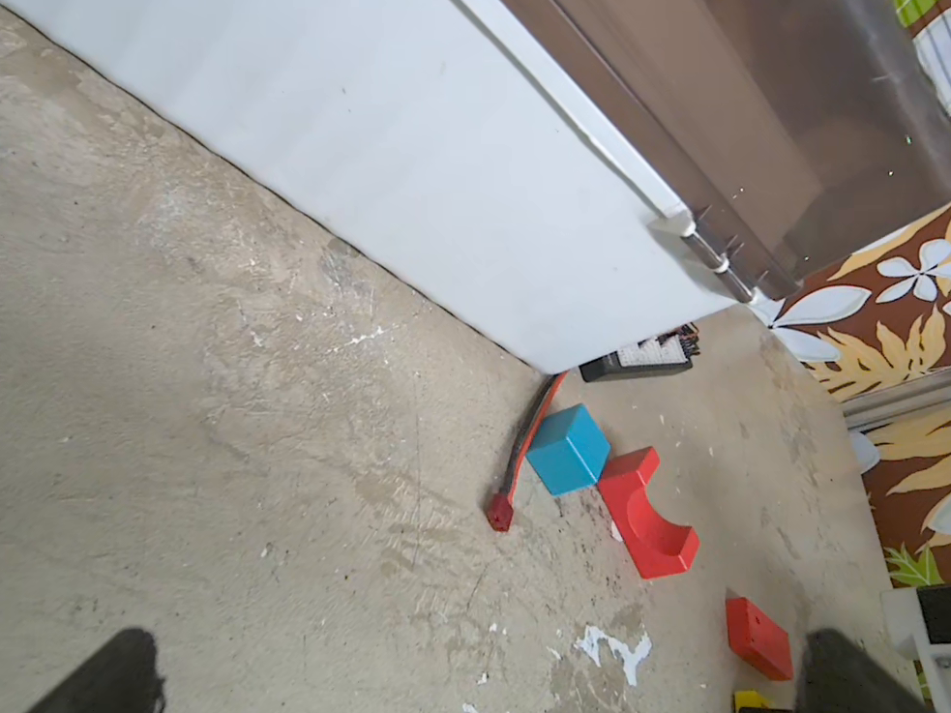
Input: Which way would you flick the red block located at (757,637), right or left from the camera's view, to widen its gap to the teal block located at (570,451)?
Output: right
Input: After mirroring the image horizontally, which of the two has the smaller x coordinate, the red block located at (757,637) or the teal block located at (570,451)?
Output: the red block
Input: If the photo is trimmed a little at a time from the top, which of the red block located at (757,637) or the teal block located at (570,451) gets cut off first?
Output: the teal block
